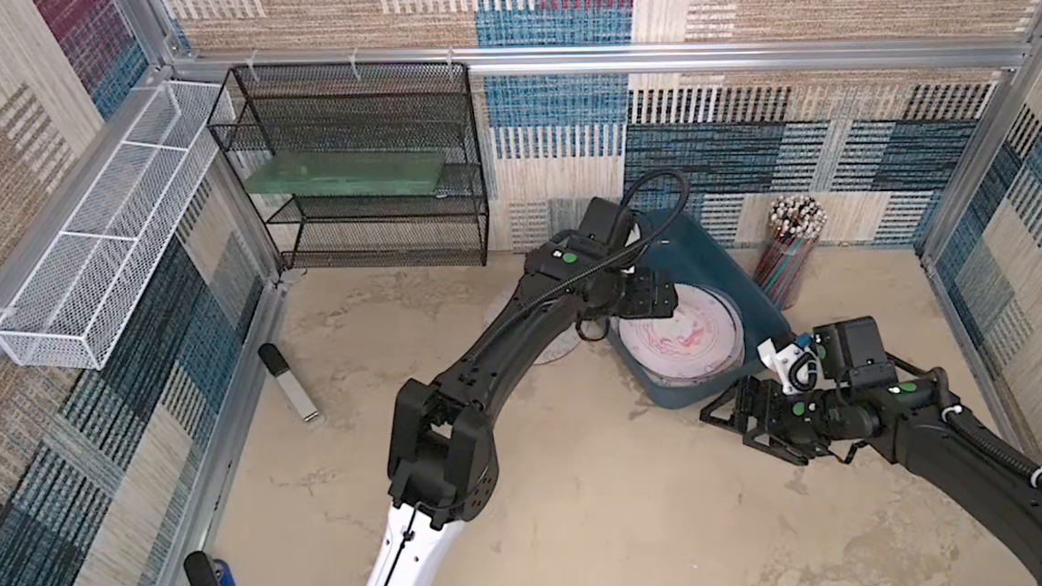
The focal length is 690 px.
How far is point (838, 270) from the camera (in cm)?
122.1
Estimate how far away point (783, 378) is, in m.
0.80
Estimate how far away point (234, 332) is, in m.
1.15
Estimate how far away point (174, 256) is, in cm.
98.2
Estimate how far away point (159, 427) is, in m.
0.93
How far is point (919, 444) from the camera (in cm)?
60.2
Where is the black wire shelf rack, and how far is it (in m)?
(328, 155), 1.102 m
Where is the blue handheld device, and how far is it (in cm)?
(211, 578), 83.7 cm
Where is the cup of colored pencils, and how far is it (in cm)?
(796, 220), 102.4 cm
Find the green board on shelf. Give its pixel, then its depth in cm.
(290, 174), 99.7 cm
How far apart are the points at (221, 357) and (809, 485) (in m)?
0.92
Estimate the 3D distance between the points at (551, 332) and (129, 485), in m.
0.59
